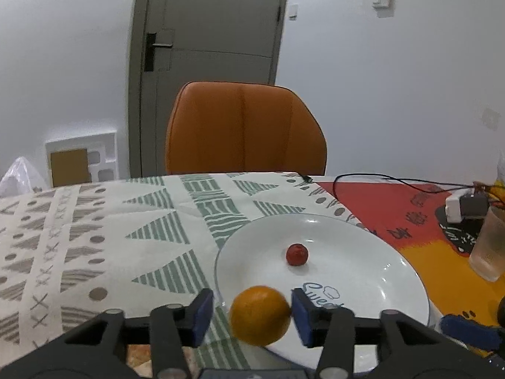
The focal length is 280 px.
Input: Judging by depth from the camera, is the small yellow fruit @ <261, 312> farther or closer than the plate @ <353, 270>?
Output: closer
Input: Relative to the small yellow fruit @ <261, 312>, which way is the plate @ <353, 270> in the photo: right or left?
Output: right
Input: For reaching the small yellow fruit @ <261, 312>, does the small red fruit @ <298, 253> go up or down in the picture?
Output: down
Input: Is the measured width of the small yellow fruit @ <261, 312> below 0.06 m? (Y/N)
Output: Y
Input: Is the small red fruit @ <298, 253> farther from the camera than the small yellow fruit @ <261, 312>? Answer farther if so, closer if not.
Output: farther
